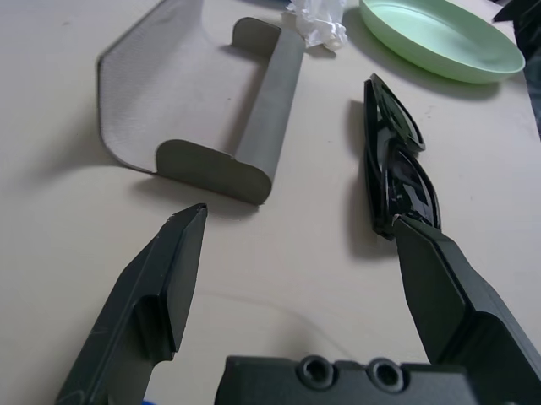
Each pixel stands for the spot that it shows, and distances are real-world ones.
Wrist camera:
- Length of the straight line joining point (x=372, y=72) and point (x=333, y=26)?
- About 5.6cm.
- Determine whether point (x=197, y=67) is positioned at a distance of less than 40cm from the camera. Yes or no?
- Yes.
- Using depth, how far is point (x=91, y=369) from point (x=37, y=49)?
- About 23.5cm.
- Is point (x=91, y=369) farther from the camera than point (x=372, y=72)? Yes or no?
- No.
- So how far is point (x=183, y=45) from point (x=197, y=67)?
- About 1.9cm.
